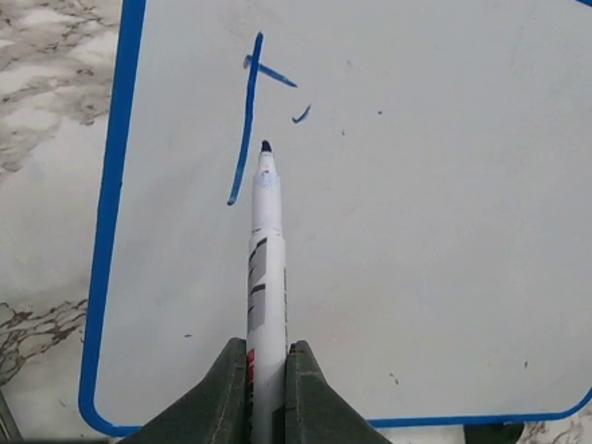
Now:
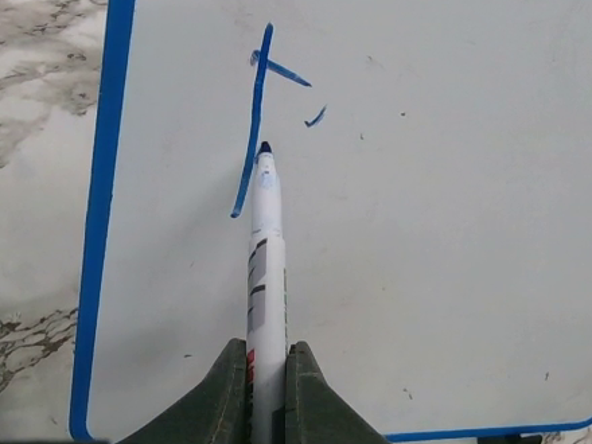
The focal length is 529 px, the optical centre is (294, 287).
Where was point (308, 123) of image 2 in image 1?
[295, 119]
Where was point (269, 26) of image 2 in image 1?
[260, 34]
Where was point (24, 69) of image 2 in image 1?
[37, 83]
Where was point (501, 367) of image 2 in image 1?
[481, 354]
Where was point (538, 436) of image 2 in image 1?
[520, 424]
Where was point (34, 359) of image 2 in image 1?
[44, 346]
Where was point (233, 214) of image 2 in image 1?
[229, 202]
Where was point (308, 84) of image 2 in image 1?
[295, 85]
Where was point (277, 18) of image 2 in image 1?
[267, 27]
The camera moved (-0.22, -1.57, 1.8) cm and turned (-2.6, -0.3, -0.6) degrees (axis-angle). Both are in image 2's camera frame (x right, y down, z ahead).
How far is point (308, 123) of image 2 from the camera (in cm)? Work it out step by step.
Match in image 1: (295, 119)
Lens distortion: small
Corrected for the turn = (295, 119) rotated by (2.6, 0.3, 0.6) degrees = (300, 92)
Shift in y = 92 - 123 = -31 px
Pixels from centre = 92 - 287 = -195 px
Depth = (focal length * move down - pixels from centre * move ahead) / shift = (529 * (-1.57) - (-195) * 1.8) / (-31) = (-830.53 - (-351)) / (-31) = -479.53 / (-31) = 15.5 cm
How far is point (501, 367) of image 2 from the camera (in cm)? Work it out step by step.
Match in image 1: (481, 354)
Lens distortion: small
Corrected for the turn = (481, 354) rotated by (2.6, 0.3, 0.6) degrees = (483, 332)
Shift in y = 332 - 367 = -35 px
Pixels from centre = 332 - 287 = 45 px
Depth = (focal length * move down - pixels from centre * move ahead) / shift = (529 * (-1.57) - 45 * 1.8) / (-35) = (-830.53 - 81) / (-35) = -911.53 / (-35) = 26.0 cm
